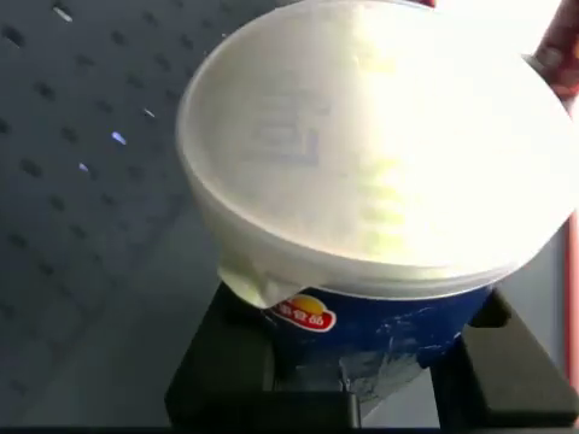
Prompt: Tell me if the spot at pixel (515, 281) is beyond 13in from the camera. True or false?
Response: false

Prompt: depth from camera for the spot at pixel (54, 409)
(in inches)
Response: 9.0in

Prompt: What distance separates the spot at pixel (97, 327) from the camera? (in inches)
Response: 10.0in

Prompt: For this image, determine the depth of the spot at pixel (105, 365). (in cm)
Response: 24.0cm

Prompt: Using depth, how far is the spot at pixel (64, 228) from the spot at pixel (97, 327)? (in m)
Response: 0.068m

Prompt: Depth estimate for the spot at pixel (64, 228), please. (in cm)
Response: 23.1cm

